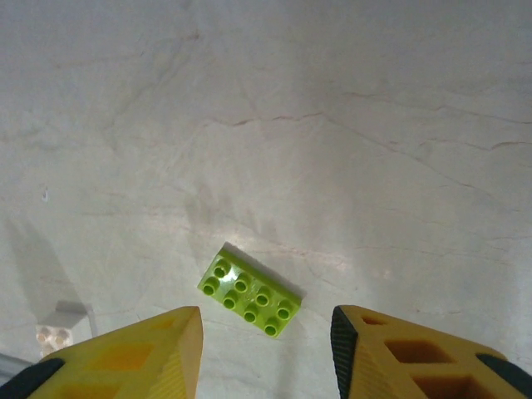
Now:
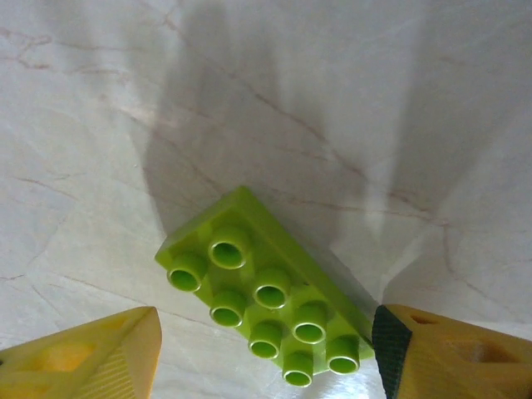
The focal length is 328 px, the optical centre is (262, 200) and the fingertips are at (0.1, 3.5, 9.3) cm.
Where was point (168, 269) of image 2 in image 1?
[202, 288]
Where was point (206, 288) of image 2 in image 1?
[220, 292]
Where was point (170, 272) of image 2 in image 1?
[203, 287]
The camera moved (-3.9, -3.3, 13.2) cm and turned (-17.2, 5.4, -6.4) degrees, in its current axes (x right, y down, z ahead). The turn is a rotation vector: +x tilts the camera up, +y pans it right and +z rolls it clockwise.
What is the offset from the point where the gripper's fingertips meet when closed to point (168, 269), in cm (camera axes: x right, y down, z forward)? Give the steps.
In image 1: (202, 288)
Lens distortion: small
Corrected for the turn = (202, 288) rotated by (17.2, -5.4, 6.4) degrees = (168, 180)
Shift in y = 180 - 269 = -89 px
Pixels from centre = 180 - 200 = -20 px
Depth = (focal length * move down - pixels from centre * move ahead) / shift = (328 * (-3.3) - (-20) * 13.2) / (-89) = (-1082.4 - (-264)) / (-89) = -818.4 / (-89) = 9.2 cm
Right of the camera = (x - centre x) * depth / focal length = (168 - 262) * 9.2 / 328 = -2.6 cm
Down from the camera = (y - centre y) * depth / focal length = (269 - 200) * 9.2 / 328 = 1.9 cm
From the fingertips = (right, down, depth) - fingertips = (-2.6, 1.9, 9.2) - (0.1, 3.5, 9.3) = (-2.7, -1.6, -0.1) cm
Between the fingers? maybe
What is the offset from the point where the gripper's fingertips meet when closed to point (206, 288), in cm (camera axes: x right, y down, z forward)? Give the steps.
In image 1: (220, 292)
Lens distortion: small
Corrected for the turn = (220, 292) rotated by (17.2, -5.4, 6.4) degrees = (186, 185)
Shift in y = 185 - 288 = -103 px
Pixels from centre = 185 - 200 = -15 px
Depth = (focal length * move down - pixels from centre * move ahead) / shift = (328 * (-3.3) - (-15) * 13.2) / (-103) = (-1082.4 - (-198)) / (-103) = -884.4 / (-103) = 8.6 cm
Right of the camera = (x - centre x) * depth / focal length = (206 - 262) * 8.6 / 328 = -1.5 cm
Down from the camera = (y - centre y) * depth / focal length = (288 - 200) * 8.6 / 328 = 2.3 cm
From the fingertips = (right, down, depth) - fingertips = (-1.5, 2.3, 8.6) - (0.1, 3.5, 9.3) = (-1.6, -1.2, -0.7) cm
Between the fingers? maybe
